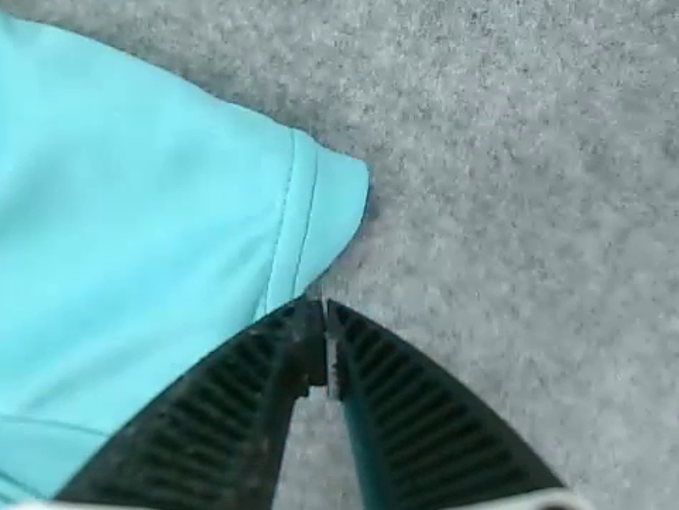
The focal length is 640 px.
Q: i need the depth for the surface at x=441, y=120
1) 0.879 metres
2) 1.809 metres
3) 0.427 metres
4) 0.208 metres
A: 4
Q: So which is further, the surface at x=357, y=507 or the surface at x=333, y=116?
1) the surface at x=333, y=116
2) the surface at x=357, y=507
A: 2
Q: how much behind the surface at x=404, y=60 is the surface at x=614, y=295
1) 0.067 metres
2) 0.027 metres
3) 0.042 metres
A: 3
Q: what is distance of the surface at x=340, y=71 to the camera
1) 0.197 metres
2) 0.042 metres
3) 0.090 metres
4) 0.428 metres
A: 1
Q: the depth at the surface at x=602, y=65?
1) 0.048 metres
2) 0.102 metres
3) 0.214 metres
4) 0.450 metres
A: 3
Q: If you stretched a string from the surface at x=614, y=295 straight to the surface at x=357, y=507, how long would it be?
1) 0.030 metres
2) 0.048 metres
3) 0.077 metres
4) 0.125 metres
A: 4
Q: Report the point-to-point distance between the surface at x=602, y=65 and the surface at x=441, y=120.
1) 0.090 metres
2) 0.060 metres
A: 2
